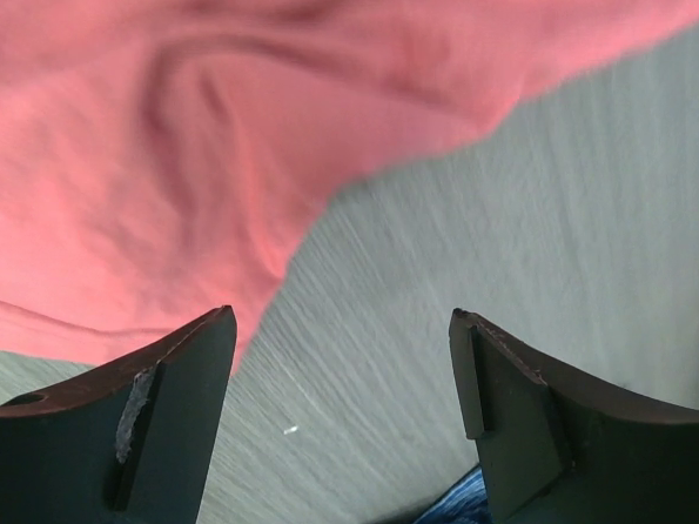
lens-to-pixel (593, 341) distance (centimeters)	29.7
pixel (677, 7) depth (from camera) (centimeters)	17.3
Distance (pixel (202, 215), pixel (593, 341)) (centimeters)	25.9
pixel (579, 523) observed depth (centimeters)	7.2
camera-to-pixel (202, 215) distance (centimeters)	16.5
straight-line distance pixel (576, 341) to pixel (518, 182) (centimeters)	13.0
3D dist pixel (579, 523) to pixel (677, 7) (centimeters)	19.2
